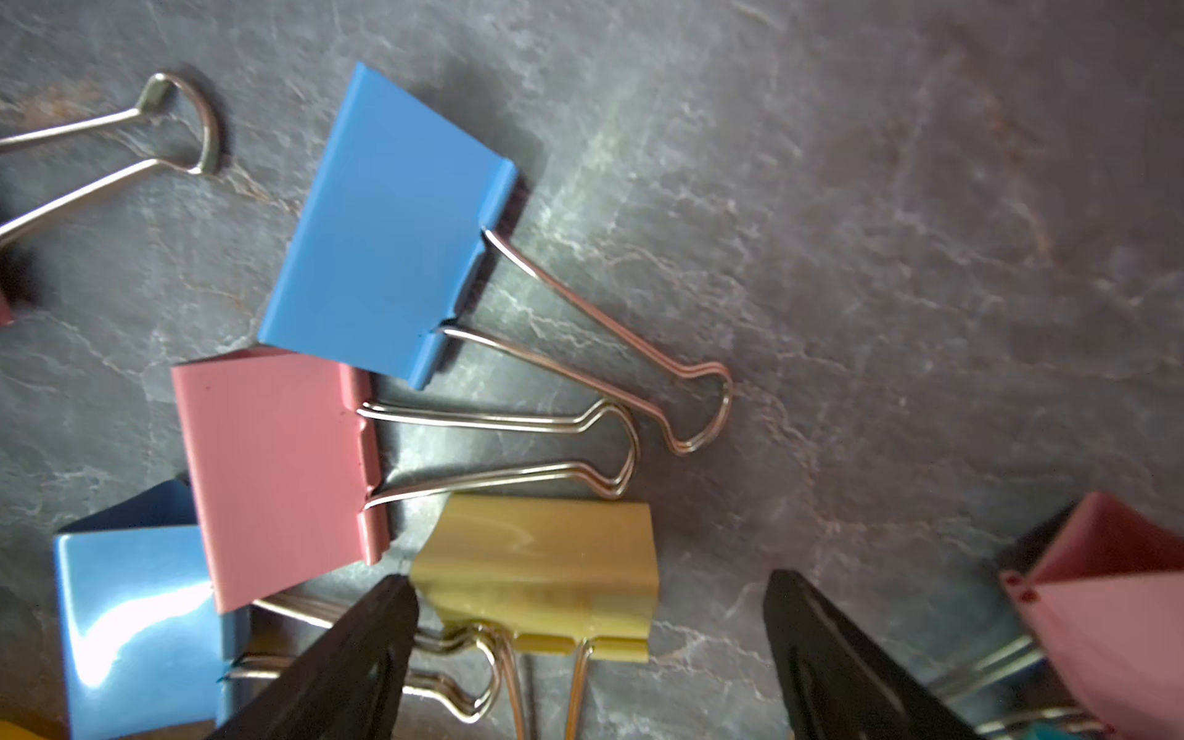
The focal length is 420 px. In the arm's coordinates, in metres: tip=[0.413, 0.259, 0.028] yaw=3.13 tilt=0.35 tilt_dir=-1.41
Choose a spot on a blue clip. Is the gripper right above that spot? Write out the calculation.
Blue clip: at (385, 232)
Going straight down, the gripper lands at: (587, 602)
Error right in the image ≈ -0.041 m
Error up in the image ≈ 0.077 m
Image right, in the arm's axes = (cos(yaw), sin(yaw)) = (cos(3.13), sin(3.13)) = (-1.000, 0.012)
Image up, in the arm's axes = (-sin(yaw), cos(yaw)) = (-0.012, -1.000)
Move = error right * image right + error up * image up = -0.041 * (-1.000, 0.012) + 0.077 * (-0.012, -1.000) = (0.040, -0.077) m
Goal = tip + move = (0.413, 0.259) + (0.040, -0.077) = (0.453, 0.182) m
Distance to move = sqrt(0.040^2 + (-0.077)^2) = 0.087 m
Lined up (within 0.02 m)? 0.087 >= 0.02, so no
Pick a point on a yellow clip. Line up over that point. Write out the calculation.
Yellow clip: at (538, 564)
Going straight down, the gripper lands at: (587, 602)
Error right in the image ≈ -0.009 m
Error up in the image ≈ 0.013 m
Image right, in the arm's axes = (cos(yaw), sin(yaw)) = (cos(3.13), sin(3.13)) = (-1.000, 0.012)
Image up, in the arm's axes = (-sin(yaw), cos(yaw)) = (-0.012, -1.000)
Move = error right * image right + error up * image up = -0.009 * (-1.000, 0.012) + 0.013 * (-0.012, -1.000) = (0.009, -0.013) m
Goal = tip + move = (0.413, 0.259) + (0.009, -0.013) = (0.422, 0.246) m
Distance to move = sqrt(0.009^2 + (-0.013)^2) = 0.016 m
Lined up before the move (within 0.02 m)? 0.016 < 0.02, so yes
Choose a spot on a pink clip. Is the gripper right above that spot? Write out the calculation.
Pink clip: at (274, 475)
Going straight down, the gripper lands at: (587, 602)
Error right in the image ≈ -0.070 m
Error up in the image ≈ 0.027 m
Image right, in the arm's axes = (cos(yaw), sin(yaw)) = (cos(3.13), sin(3.13)) = (-1.000, 0.012)
Image up, in the arm's axes = (-sin(yaw), cos(yaw)) = (-0.012, -1.000)
Move = error right * image right + error up * image up = -0.070 * (-1.000, 0.012) + 0.027 * (-0.012, -1.000) = (0.070, -0.028) m
Goal = tip + move = (0.413, 0.259) + (0.070, -0.028) = (0.483, 0.231) m
Distance to move = sqrt(0.070^2 + (-0.028)^2) = 0.075 m
Lined up (within 0.02 m)? 0.075 >= 0.02, so no
